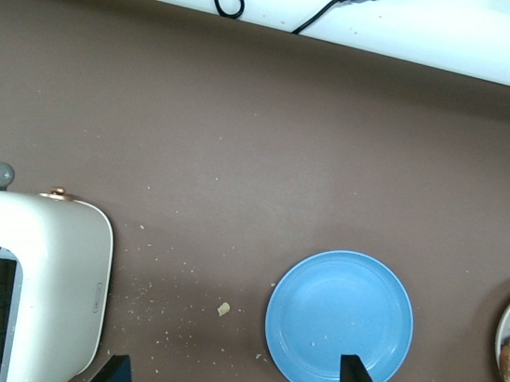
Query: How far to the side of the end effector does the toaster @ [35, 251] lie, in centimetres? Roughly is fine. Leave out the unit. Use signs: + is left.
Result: +19
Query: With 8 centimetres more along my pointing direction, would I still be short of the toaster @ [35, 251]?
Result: Yes.
